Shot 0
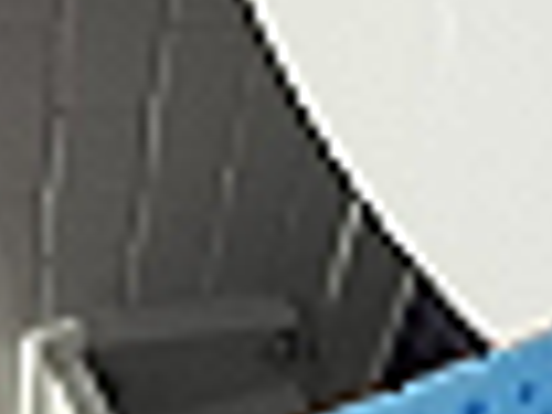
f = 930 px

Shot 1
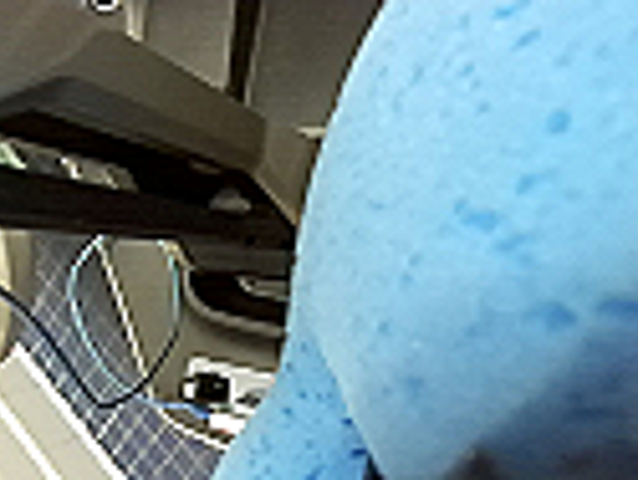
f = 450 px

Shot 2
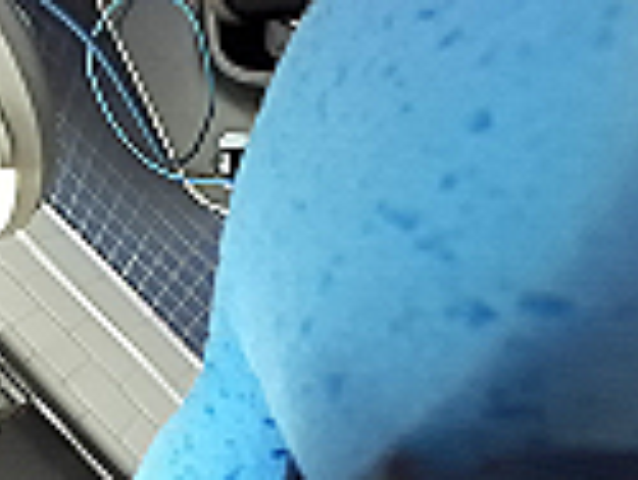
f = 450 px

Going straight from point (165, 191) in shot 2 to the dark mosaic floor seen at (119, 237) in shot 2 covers 209 mm.
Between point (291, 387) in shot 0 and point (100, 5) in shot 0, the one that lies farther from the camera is point (291, 387) in shot 0.
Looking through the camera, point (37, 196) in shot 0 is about 862 mm away.
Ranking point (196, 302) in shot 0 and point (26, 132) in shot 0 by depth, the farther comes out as point (196, 302) in shot 0.
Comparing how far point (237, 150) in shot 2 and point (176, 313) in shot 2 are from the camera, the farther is point (176, 313) in shot 2.
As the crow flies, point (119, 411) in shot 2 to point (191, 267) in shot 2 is 355 mm.
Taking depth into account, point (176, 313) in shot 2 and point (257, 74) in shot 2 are 805 mm apart.
